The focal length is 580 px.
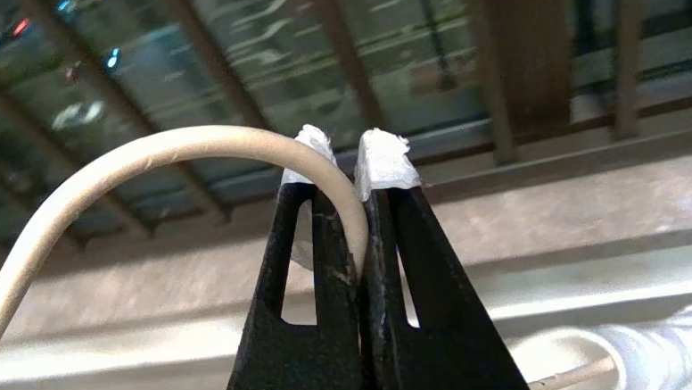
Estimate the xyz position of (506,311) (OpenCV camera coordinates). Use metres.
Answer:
(0.229, 0.168, 0.864)

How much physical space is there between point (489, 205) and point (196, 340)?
0.533m

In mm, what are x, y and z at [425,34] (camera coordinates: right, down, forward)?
(82, -169, 609)

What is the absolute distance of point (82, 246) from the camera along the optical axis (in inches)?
33.92

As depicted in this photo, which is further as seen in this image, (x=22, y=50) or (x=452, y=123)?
(x=452, y=123)

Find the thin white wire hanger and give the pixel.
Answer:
(89,185)

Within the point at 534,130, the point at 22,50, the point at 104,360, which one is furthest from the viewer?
the point at 104,360

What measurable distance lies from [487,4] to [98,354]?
2.912 feet

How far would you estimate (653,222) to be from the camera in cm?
66.7

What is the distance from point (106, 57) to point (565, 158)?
525mm

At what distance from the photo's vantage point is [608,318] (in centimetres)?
86.7

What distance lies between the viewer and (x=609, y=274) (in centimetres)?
79.2

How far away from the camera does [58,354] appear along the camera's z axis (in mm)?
1026

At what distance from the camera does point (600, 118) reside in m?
0.700

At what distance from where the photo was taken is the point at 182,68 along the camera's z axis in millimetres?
605

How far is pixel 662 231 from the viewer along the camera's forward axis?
25.97 inches

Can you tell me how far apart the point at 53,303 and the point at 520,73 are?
776mm

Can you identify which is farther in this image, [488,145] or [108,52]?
[488,145]
